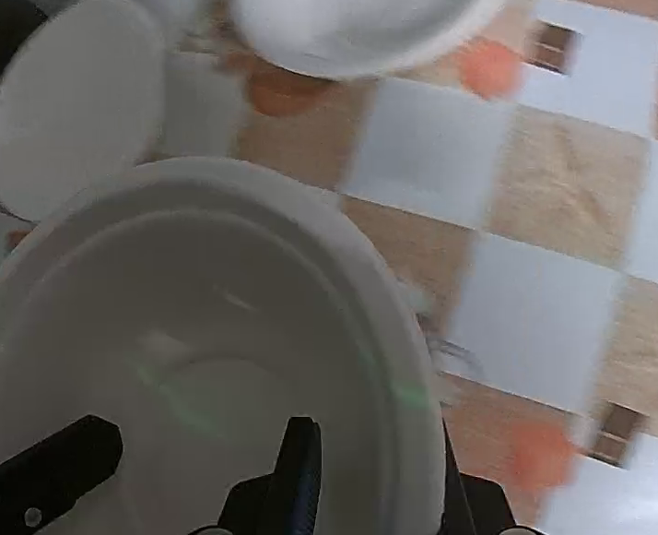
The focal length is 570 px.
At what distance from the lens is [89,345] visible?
15.8cm

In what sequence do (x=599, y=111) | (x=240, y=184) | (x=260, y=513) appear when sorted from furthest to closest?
(x=599, y=111)
(x=240, y=184)
(x=260, y=513)

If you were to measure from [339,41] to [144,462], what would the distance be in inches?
9.53

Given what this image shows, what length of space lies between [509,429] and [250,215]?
0.648 feet

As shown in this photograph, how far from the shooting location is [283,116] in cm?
33.3

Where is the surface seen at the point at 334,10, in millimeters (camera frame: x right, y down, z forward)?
(2, -149, 308)

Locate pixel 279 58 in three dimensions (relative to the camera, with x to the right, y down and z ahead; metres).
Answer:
(-0.028, -0.116, 0.301)

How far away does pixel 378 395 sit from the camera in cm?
10.4

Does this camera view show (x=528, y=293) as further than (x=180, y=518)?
Yes

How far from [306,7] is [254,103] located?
0.223ft

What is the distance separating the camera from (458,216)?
28.8cm

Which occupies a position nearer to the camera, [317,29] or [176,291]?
[176,291]

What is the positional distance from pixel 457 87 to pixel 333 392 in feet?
0.71

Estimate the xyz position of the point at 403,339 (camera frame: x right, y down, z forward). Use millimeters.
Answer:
(14, 13, 103)

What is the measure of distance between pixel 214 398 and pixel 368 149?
0.626ft

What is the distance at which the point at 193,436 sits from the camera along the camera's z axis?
0.16 m

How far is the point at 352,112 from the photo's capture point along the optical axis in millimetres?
317

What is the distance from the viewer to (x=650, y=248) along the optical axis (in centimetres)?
24.9

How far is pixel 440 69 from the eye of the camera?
0.30 metres

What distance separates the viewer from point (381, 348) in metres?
0.10

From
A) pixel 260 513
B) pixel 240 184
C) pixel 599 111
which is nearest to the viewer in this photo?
pixel 260 513

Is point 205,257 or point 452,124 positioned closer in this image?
point 205,257

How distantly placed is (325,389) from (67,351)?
0.08m
